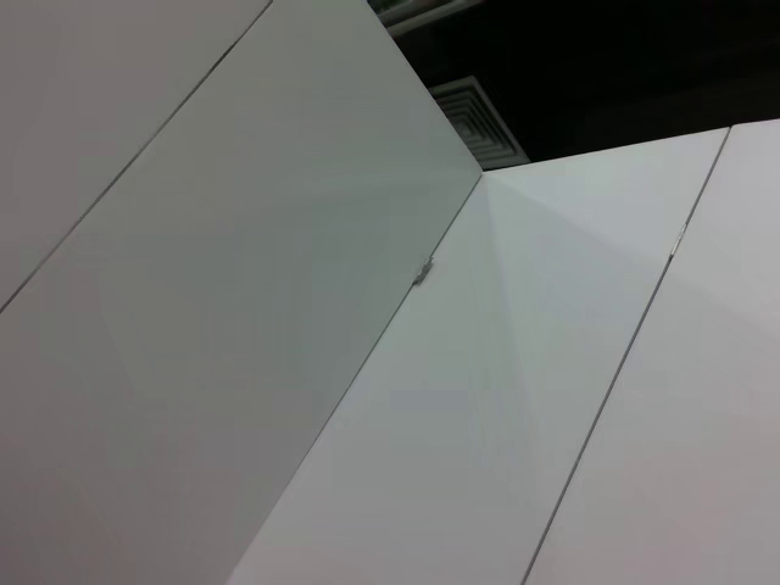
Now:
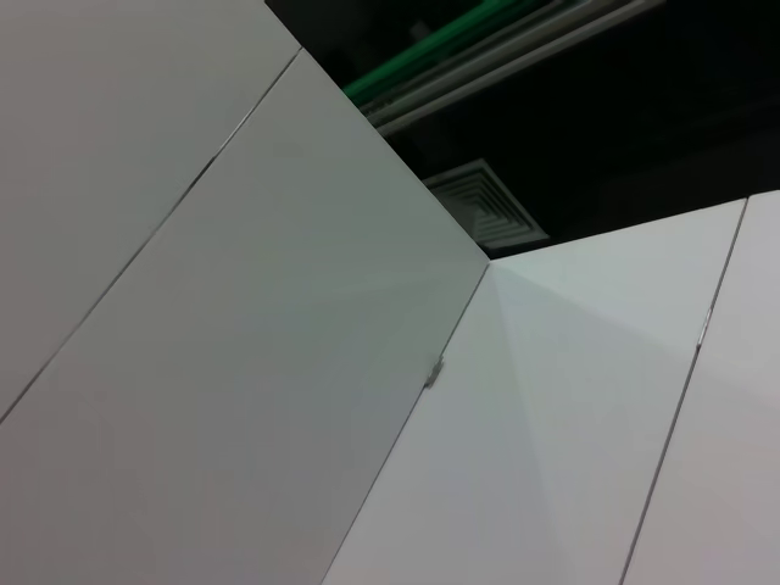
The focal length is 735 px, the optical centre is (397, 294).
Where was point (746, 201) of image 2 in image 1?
[729, 130]
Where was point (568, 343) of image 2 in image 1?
[552, 250]
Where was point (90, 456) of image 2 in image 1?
[112, 317]
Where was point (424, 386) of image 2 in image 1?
[413, 284]
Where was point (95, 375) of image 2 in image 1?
[118, 244]
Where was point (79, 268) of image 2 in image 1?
[105, 142]
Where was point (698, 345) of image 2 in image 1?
[671, 256]
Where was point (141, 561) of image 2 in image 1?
[155, 414]
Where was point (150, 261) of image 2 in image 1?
[170, 141]
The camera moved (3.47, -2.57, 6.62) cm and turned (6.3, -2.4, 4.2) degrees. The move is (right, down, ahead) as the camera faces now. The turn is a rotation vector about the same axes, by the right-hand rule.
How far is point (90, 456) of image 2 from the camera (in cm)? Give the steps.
Match in image 1: (112, 317)
Lens distortion: small
With the camera's turn undone = (112, 317) rotated by (-6.3, 2.4, -4.2) degrees = (149, 417)
Parallax in x = 149 - 90 = 59 px
Pixels from centre = 149 - 397 = -248 px
Depth = (focal length * move right - pixels from centre * move ahead) / parallax = (735 * 3.47 - (-248) * 6.62) / 59 = (2550.45 - (-1641.76)) / 59 = 4192.21 / 59 = 71.1 cm
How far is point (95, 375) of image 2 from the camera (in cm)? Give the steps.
Match in image 1: (118, 244)
Lens distortion: small
With the camera's turn undone = (118, 244) rotated by (-6.3, 2.4, -4.2) degrees = (153, 344)
Parallax in x = 153 - 95 = 58 px
Pixels from centre = 153 - 397 = -244 px
Depth = (focal length * move right - pixels from centre * move ahead) / parallax = (735 * 3.47 - (-244) * 6.62) / 58 = (2550.45 - (-1615.28)) / 58 = 4165.73 / 58 = 71.8 cm
